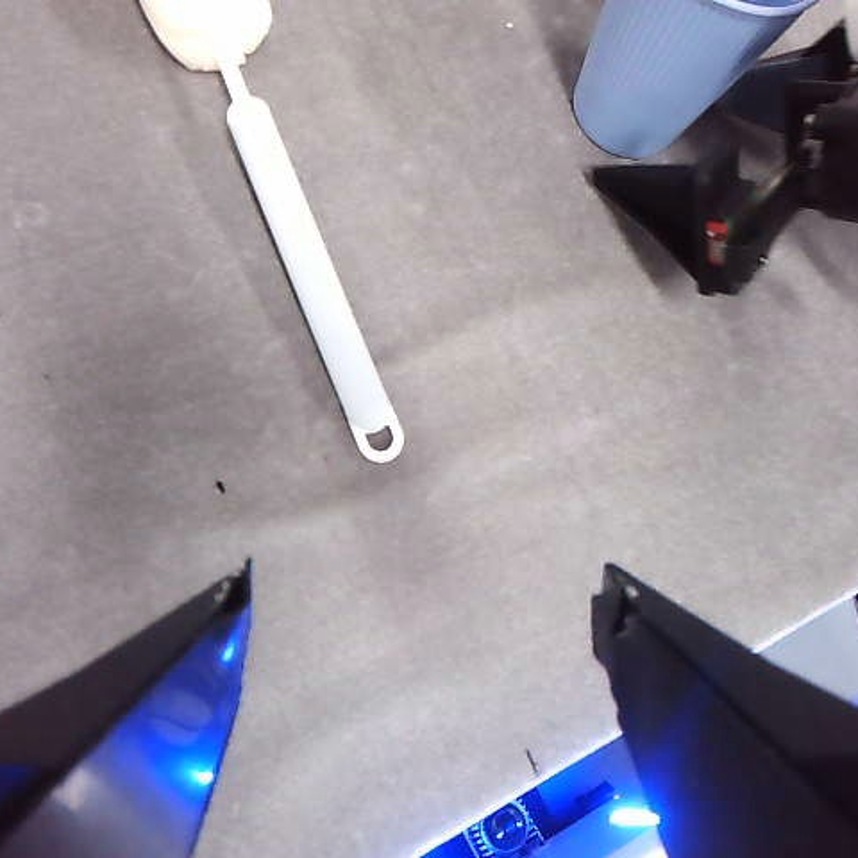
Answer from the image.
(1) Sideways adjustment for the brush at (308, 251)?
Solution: left by 4.9 centimetres
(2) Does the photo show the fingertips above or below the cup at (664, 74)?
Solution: below
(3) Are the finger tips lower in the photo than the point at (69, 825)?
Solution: no
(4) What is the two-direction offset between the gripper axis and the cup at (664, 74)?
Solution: right by 10.6 centimetres, up by 9.3 centimetres
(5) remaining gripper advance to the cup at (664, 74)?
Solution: 28.2 centimetres
